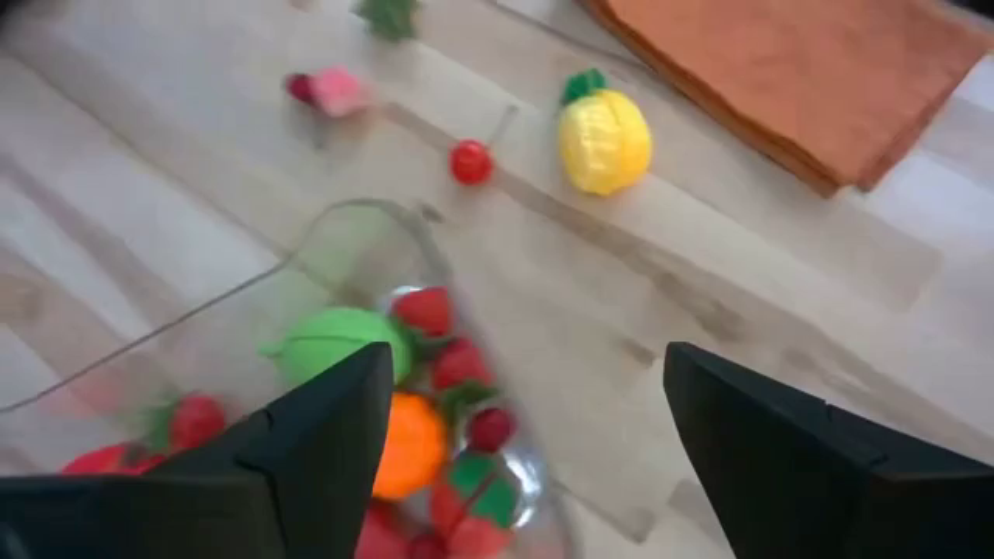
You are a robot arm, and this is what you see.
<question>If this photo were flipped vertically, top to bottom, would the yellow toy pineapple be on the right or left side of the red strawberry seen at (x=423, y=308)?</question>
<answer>Right.</answer>
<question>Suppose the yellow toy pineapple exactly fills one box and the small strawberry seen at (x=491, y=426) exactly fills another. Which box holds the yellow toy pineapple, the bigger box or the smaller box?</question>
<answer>The bigger box.</answer>
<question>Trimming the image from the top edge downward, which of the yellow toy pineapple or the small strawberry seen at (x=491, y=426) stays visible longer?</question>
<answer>The small strawberry.</answer>
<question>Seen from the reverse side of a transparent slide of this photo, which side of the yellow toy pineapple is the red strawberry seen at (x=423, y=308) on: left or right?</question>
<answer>Right.</answer>
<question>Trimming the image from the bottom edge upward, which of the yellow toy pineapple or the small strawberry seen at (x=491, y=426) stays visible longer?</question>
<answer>The yellow toy pineapple.</answer>
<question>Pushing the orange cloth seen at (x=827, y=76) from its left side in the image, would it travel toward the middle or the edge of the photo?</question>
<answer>The edge.</answer>
